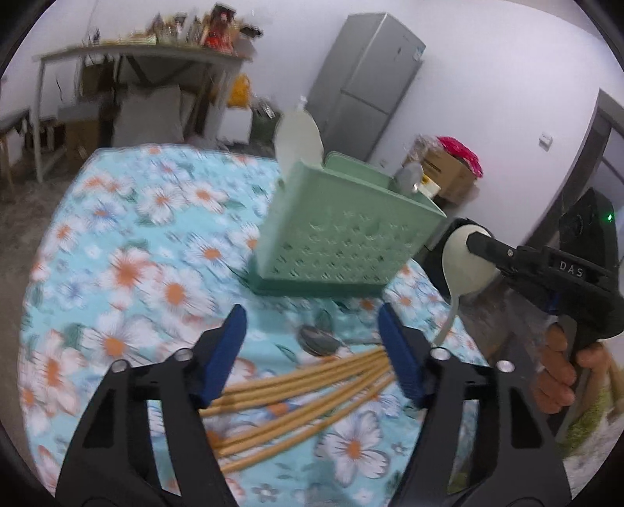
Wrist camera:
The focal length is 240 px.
Depth to point 386,443, please.
=> 0.158 metres.
which is nearer, point 261,172 or the bamboo chopsticks at 300,385
=> The bamboo chopsticks at 300,385.
What's the depth of point 415,146 in this frame?
=> 1.539 metres.
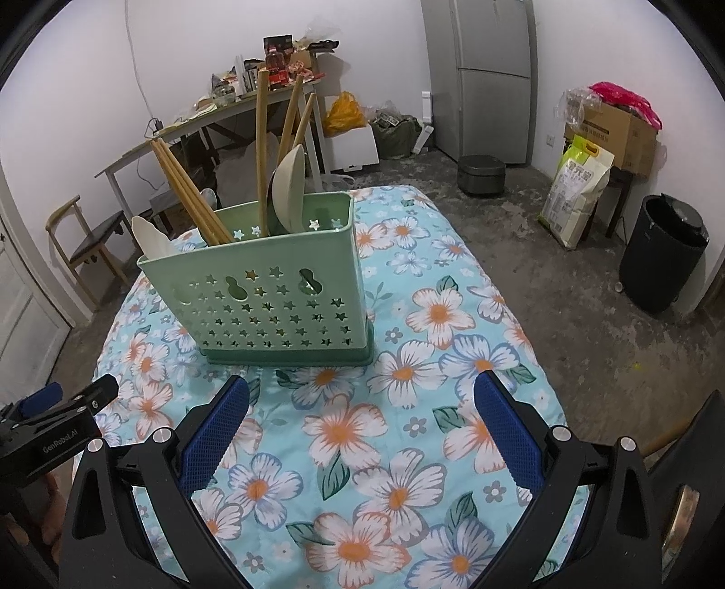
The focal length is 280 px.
Depth to point 146,353, please.
=> 0.269 metres.
which is nearer, the green utensil caddy at 272,294 or point 476,331
=> The green utensil caddy at 272,294.
What's the depth of the floral tabletop at 408,453 in this frame?
=> 0.191 metres.
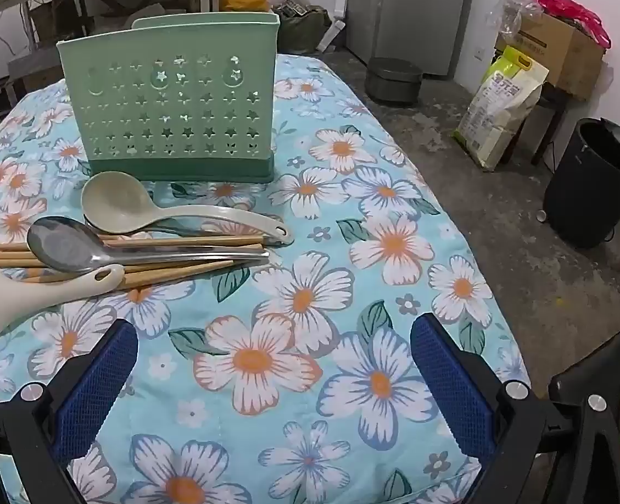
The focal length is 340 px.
Depth to the green holder at 171,112, please.
=> 0.241 metres.
which is nearer, point 426,413 or point 323,4
=> Point 426,413.
What's the depth of point 515,102 in this frame?
=> 1.072 metres.
